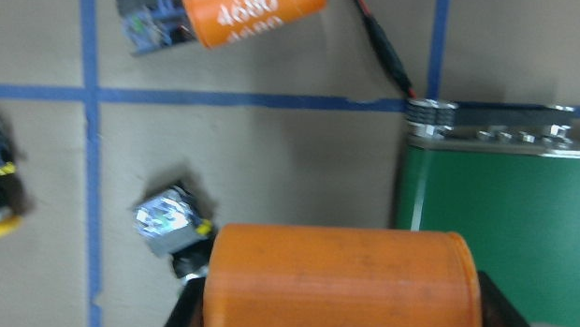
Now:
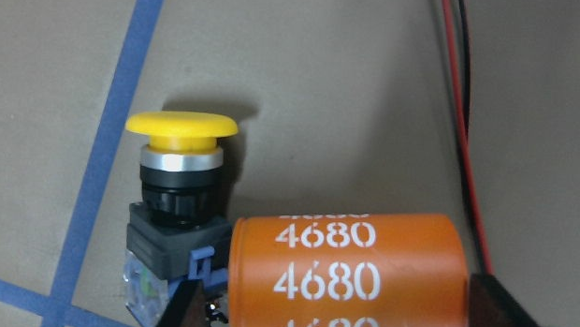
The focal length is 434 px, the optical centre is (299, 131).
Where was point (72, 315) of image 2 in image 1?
[101, 93]
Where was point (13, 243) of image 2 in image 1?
[49, 57]
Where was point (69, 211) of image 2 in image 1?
[78, 24]
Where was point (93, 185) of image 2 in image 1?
[87, 2]
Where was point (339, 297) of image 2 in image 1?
out of view
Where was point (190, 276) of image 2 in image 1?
[160, 7]
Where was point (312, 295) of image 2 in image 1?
out of view
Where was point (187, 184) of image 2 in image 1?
out of view
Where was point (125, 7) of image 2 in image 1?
out of view
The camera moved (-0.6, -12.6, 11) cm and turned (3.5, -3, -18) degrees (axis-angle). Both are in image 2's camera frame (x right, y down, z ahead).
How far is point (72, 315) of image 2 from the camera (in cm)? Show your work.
Match in image 1: (101, 93)
Lens distortion: small
Corrected for the turn = (101, 93) rotated by (-3.5, 3, 18) degrees = (145, 66)
Disparity in y = 66 - 315 = -249 px
Pixels from centre = 66 - 131 = -65 px
Depth = (focal length × move down - pixels from centre × move ahead) / disparity = (434 × (-12.6) - (-65) × 11) / (-249) = (-5468.4 - (-715)) / (-249) = -4753.4 / (-249) = 19.1 cm
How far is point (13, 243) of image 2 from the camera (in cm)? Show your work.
Match in image 1: (49, 57)
Lens distortion: small
Corrected for the turn = (49, 57) rotated by (-3.5, 3, 18) degrees = (110, 18)
Disparity in y = 18 - 243 = -225 px
Pixels from centre = 18 - 131 = -113 px
Depth = (focal length × move down - pixels from centre × move ahead) / disparity = (434 × (-12.6) - (-113) × 11) / (-225) = (-5468.4 - (-1243)) / (-225) = -4225.4 / (-225) = 18.8 cm
